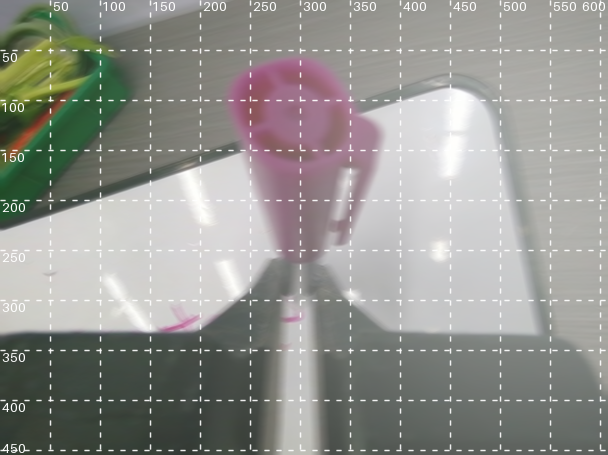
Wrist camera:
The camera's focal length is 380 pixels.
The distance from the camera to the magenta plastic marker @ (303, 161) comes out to 6 centimetres.
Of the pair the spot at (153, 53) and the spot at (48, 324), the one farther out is the spot at (153, 53).
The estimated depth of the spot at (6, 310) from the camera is 24 centimetres.
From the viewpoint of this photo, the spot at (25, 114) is 47 centimetres away.
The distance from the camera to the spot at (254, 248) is 19 centimetres.
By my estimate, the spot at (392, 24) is 40 centimetres from the camera.
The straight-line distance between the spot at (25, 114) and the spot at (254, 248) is 46 centimetres.
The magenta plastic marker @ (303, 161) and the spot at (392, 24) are 41 centimetres apart.
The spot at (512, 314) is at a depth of 17 centimetres.
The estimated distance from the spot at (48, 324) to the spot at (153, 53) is 43 centimetres.
